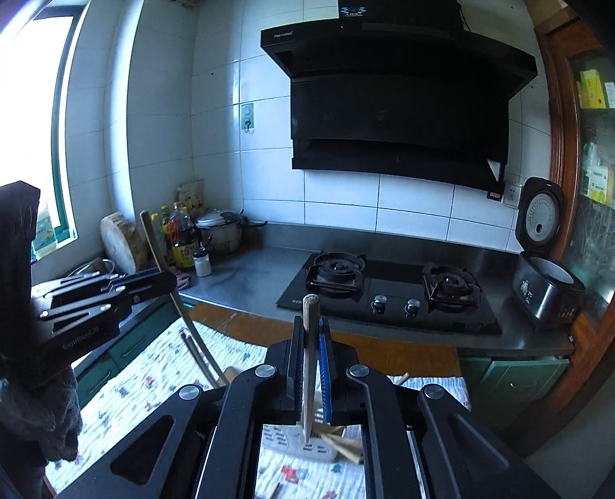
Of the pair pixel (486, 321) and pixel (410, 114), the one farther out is pixel (410, 114).
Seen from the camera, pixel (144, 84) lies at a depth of 73.9 cm.
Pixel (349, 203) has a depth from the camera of 104.4 cm.
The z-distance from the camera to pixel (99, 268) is 72.8 cm.
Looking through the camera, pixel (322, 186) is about 105.2 cm away.
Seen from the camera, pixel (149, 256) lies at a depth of 85.8 cm.
